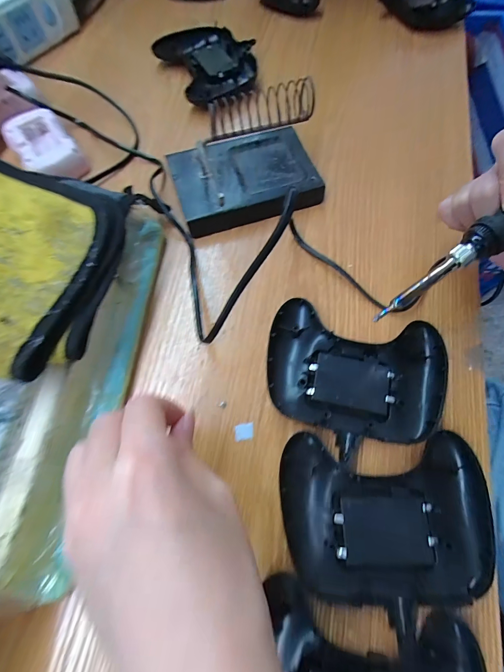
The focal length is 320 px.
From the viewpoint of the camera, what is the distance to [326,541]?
0.627 feet

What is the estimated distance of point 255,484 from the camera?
0.704 feet

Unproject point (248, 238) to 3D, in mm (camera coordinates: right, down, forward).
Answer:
(-3, -88, 289)

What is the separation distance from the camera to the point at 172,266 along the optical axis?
0.28 m

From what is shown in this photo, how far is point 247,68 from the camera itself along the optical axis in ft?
1.15

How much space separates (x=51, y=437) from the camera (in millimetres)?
189

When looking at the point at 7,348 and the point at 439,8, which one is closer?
the point at 7,348

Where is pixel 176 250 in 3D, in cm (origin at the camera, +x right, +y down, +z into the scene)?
(-6.7, -7.6, 28.3)

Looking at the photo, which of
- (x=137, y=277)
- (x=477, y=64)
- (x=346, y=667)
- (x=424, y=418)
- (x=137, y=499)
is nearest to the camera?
(x=137, y=499)

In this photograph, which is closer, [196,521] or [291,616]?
[196,521]

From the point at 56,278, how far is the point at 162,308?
0.08 metres

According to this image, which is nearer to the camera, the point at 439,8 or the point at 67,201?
the point at 67,201

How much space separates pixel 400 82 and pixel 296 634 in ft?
2.05

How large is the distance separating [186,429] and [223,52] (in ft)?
1.36

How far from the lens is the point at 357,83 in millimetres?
466

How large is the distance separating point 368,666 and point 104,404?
0.699 feet

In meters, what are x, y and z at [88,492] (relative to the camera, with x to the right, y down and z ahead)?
(-0.058, 0.056, 0.115)

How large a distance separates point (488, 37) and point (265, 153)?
1346 millimetres

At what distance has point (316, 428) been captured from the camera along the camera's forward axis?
21.1 centimetres

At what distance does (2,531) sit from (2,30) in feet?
1.61

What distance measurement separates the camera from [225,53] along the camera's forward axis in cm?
36.1

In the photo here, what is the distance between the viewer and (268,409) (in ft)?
0.76

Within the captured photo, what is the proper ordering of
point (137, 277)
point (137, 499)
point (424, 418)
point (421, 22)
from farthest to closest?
point (421, 22)
point (137, 277)
point (424, 418)
point (137, 499)
